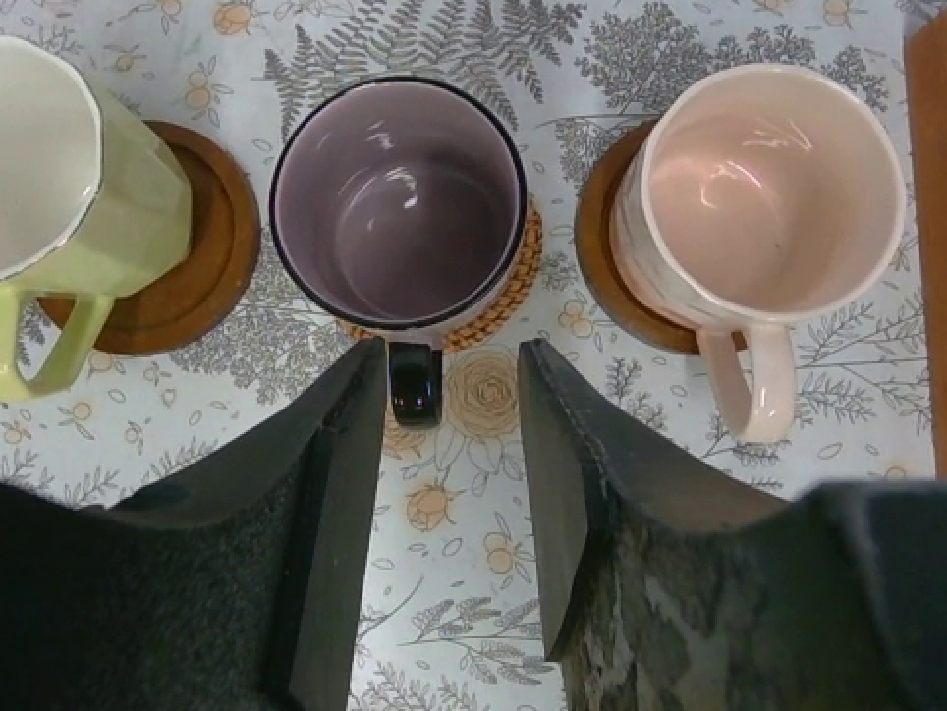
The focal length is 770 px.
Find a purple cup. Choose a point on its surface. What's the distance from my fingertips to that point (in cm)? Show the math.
Where the fingertips would meet: pixel (451, 358), depth ≈ 14.9 cm
Purple cup: pixel (397, 195), depth ≈ 34.7 cm
Forward = object depth - fingertip depth = 34.7 - 14.9 = 19.8 cm
Right of the fingertips ≈ -2.5 cm
Down from the fingertips ≈ -4.9 cm
Straight-line distance = sqrt(forward^2 + right^2 + down^2) = sqrt(19.8^2 + (-2.5)^2 + (-4.9)^2) = 20.5 cm
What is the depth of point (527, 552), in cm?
33.1
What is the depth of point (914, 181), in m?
0.349
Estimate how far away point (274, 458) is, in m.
0.088
